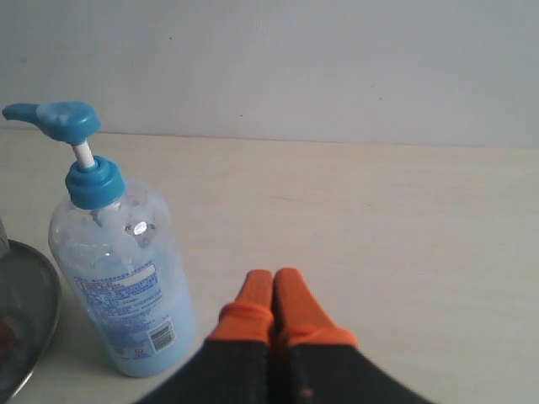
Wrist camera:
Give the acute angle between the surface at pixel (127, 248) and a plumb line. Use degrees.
29°.
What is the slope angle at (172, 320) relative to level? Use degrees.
89°.
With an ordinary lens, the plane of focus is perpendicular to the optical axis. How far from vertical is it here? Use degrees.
43°.
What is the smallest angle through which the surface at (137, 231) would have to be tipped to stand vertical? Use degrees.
32°.
